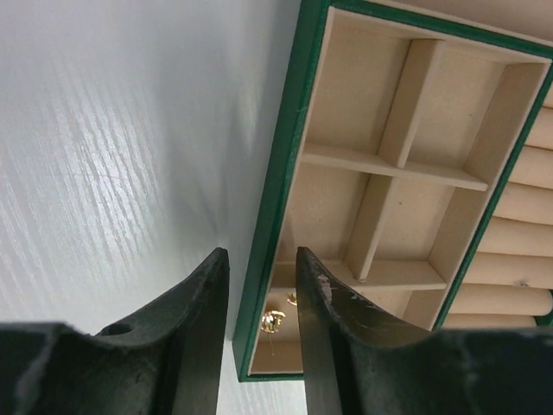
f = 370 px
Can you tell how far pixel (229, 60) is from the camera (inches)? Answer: 5.0 in
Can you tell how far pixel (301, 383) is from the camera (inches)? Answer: 7.9 in
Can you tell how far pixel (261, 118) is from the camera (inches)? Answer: 5.4 in
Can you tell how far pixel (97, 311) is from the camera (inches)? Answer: 6.1 in
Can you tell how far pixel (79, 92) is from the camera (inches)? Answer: 4.8 in
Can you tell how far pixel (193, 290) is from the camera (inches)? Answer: 3.8 in
